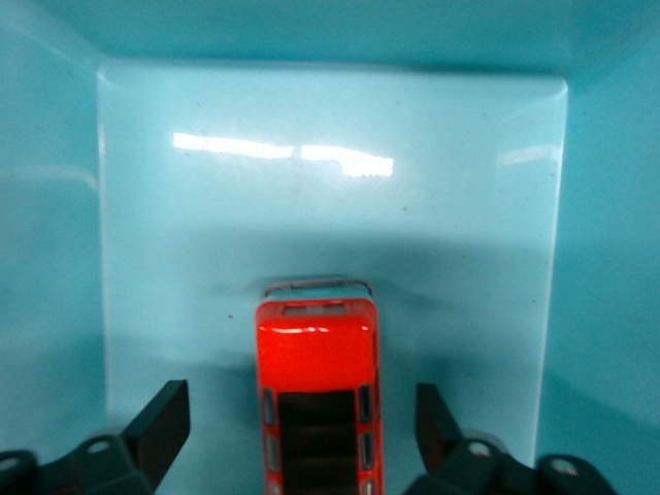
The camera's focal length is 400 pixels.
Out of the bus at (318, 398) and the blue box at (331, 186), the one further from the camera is the blue box.
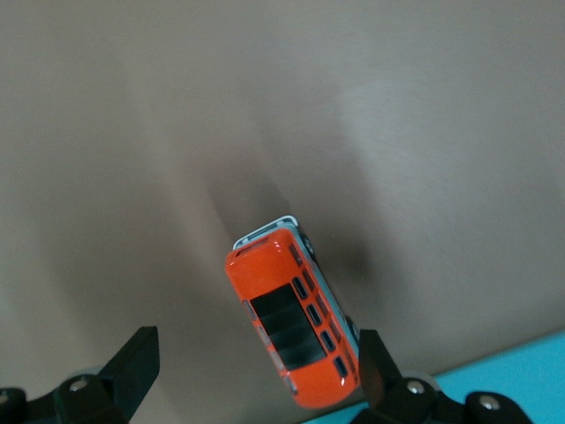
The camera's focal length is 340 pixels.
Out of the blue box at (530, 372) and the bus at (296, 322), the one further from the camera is the blue box.
